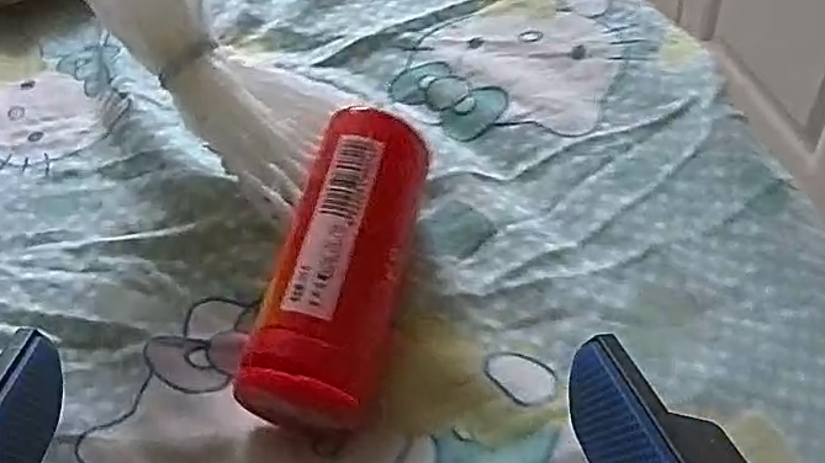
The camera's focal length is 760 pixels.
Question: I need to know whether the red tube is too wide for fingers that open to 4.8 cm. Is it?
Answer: no

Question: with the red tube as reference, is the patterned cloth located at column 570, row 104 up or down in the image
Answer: up

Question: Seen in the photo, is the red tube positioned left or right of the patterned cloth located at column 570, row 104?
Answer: left

